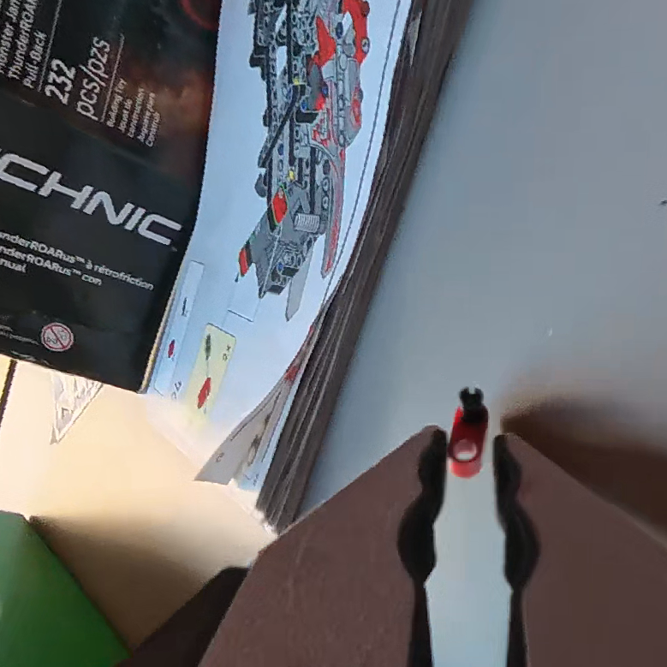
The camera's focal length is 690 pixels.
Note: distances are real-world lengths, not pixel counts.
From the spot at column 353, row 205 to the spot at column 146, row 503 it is 6 inches.
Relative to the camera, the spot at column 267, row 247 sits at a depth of 10 inches.
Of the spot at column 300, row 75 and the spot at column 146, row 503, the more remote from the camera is the spot at column 146, row 503.
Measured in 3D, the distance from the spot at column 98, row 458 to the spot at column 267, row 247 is 6 inches.
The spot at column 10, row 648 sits 10 inches from the camera.
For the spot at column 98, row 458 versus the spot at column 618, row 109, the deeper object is the spot at column 98, row 458.
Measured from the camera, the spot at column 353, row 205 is 8 inches away.
